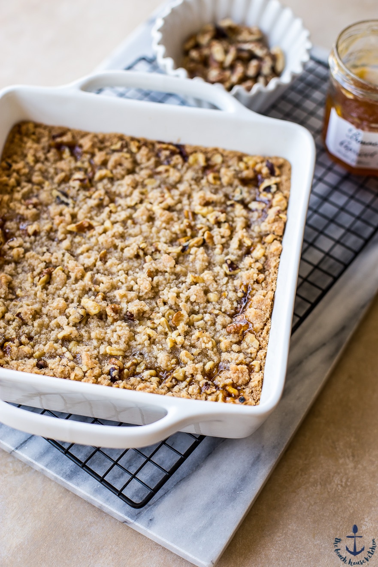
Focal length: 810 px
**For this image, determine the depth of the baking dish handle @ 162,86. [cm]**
59.1 cm.

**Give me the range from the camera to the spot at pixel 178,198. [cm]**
58.3 cm.

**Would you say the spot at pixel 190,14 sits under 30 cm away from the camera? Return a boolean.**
False

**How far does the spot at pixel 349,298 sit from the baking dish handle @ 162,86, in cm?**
20.8 cm.

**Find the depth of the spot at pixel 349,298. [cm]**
59.6 cm.

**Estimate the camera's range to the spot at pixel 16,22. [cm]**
81.2 cm.

